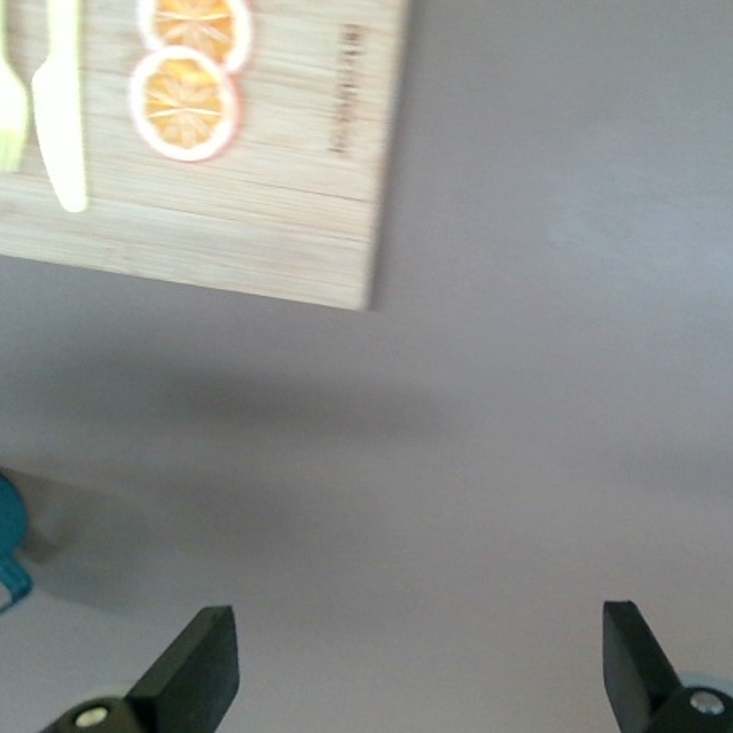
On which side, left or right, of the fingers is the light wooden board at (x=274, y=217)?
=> left
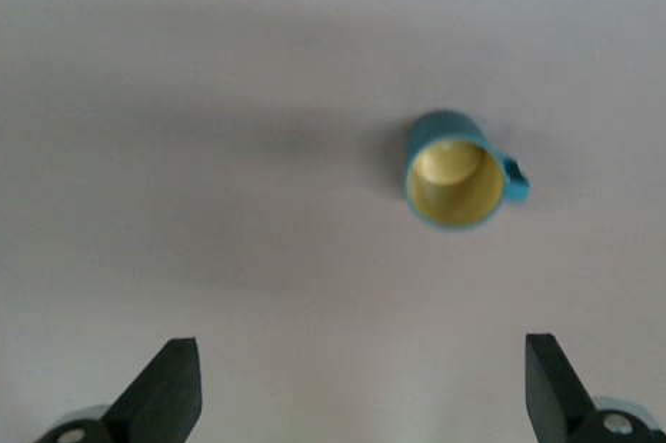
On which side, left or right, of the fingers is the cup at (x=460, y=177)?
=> right
